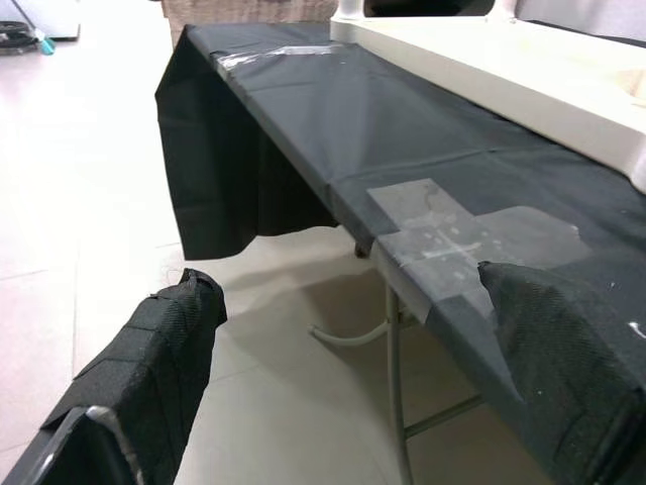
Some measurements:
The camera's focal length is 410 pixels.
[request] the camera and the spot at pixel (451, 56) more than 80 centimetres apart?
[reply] no
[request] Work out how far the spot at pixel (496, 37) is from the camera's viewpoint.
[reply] 67.6 centimetres
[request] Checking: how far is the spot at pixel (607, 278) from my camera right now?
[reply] 23.1 centimetres
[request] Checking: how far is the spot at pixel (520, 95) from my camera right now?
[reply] 41.9 centimetres
